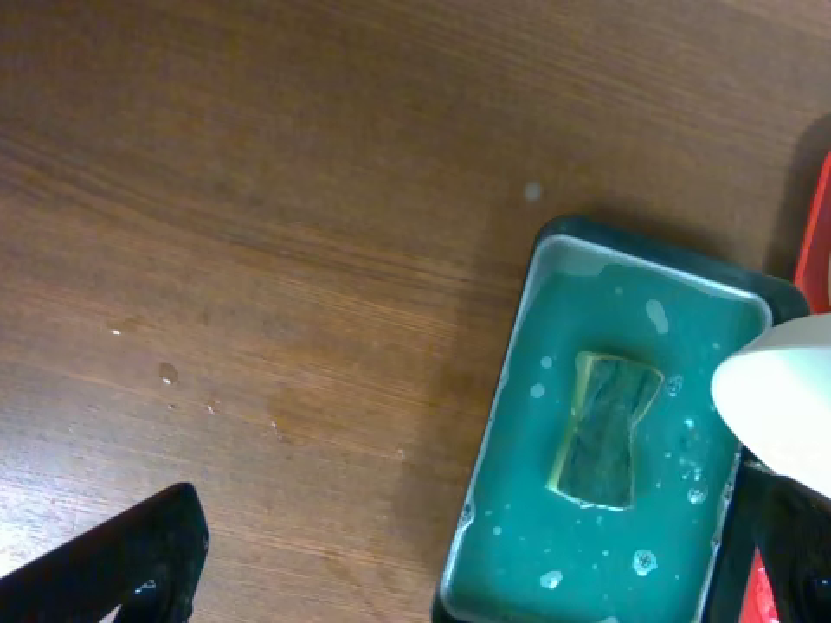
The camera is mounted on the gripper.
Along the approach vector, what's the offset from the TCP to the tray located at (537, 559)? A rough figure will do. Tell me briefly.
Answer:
7 inches ahead.
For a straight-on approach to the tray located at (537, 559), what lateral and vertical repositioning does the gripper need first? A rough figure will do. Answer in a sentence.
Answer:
Slide 1 inch to the right and 9 inches down.
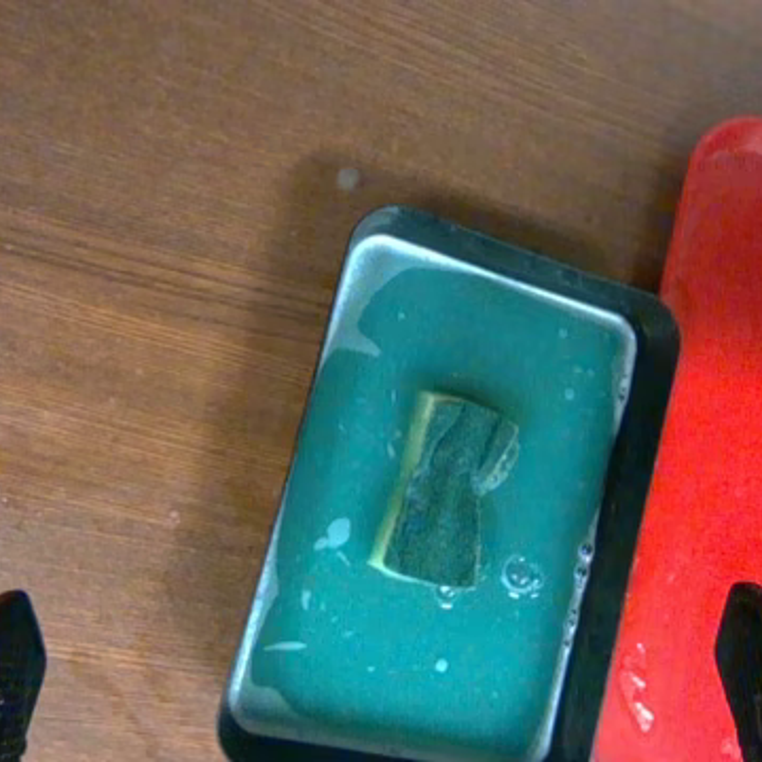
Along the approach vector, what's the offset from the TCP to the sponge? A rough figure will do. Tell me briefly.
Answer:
9 inches ahead.
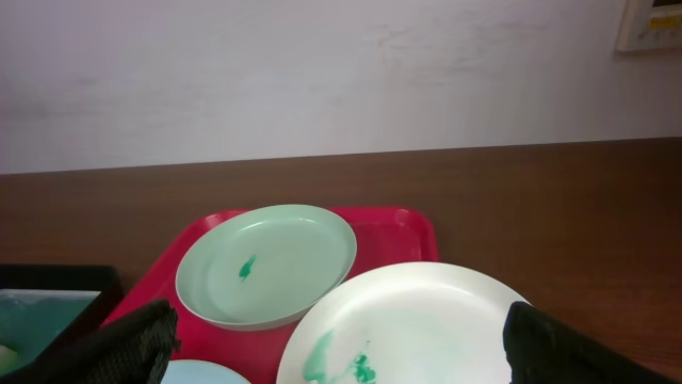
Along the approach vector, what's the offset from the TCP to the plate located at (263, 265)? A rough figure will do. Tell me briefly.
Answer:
9 inches ahead.
